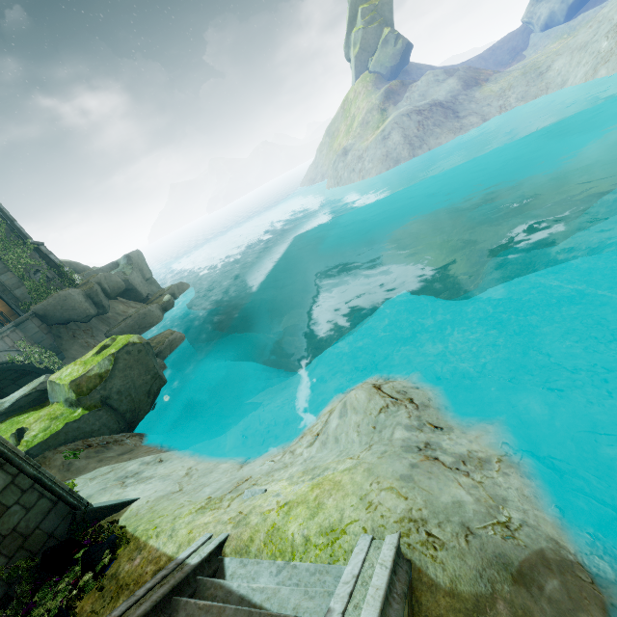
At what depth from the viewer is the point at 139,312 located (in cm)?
2294

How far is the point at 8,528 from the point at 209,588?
3920mm

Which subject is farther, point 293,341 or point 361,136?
point 361,136

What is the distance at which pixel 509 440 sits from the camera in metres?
5.51

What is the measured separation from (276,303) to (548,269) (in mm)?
28207

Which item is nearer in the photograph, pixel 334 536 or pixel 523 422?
pixel 334 536

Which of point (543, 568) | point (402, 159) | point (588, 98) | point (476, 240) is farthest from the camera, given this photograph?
point (402, 159)

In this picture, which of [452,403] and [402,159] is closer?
[452,403]

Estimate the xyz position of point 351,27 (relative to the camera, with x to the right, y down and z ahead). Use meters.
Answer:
(7.70, -50.41, 55.34)

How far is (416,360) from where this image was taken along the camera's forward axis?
8500mm

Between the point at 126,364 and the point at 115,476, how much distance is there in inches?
155

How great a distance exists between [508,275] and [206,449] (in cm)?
1487

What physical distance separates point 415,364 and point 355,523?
4.99m

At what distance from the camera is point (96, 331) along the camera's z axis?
2286 cm

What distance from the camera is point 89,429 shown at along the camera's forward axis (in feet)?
32.7

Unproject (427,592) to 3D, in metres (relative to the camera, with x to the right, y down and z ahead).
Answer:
(1.23, 2.92, 3.18)

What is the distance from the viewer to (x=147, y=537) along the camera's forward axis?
524 centimetres

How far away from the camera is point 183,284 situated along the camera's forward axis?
2970 cm

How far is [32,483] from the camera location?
5.45 metres

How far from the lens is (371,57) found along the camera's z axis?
54.1 meters

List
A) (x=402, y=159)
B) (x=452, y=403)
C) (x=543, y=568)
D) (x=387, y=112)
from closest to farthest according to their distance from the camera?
1. (x=543, y=568)
2. (x=452, y=403)
3. (x=402, y=159)
4. (x=387, y=112)

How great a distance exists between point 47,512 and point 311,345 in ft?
62.1

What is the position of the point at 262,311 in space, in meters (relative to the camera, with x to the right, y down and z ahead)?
(-5.14, 0.38, 34.59)
